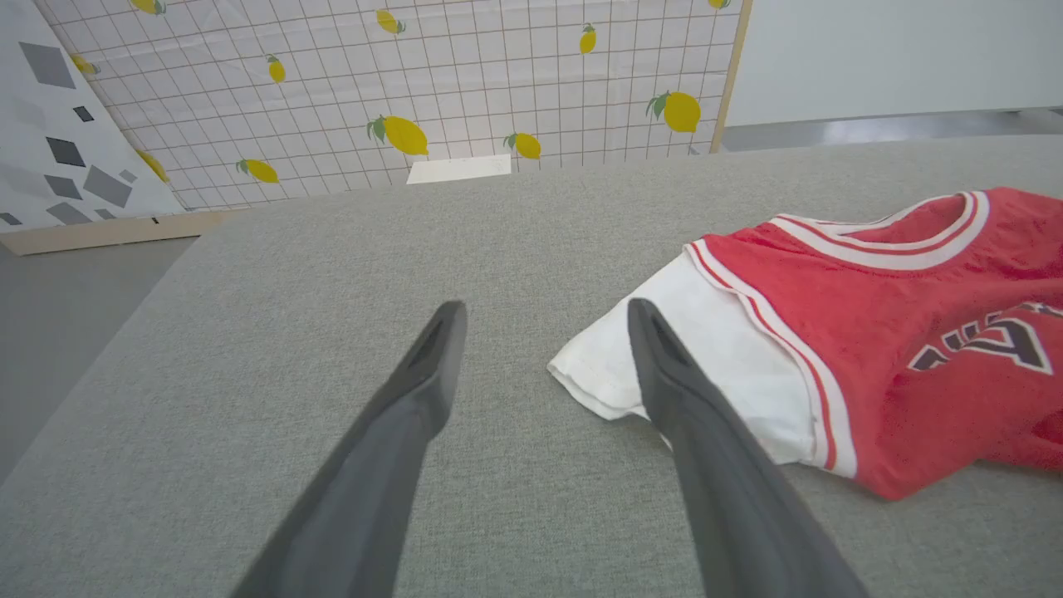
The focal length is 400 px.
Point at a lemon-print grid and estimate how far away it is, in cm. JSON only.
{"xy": [415, 83], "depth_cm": 79.1}
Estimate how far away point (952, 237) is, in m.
0.24
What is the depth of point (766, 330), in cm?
22.0
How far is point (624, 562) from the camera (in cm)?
16.2
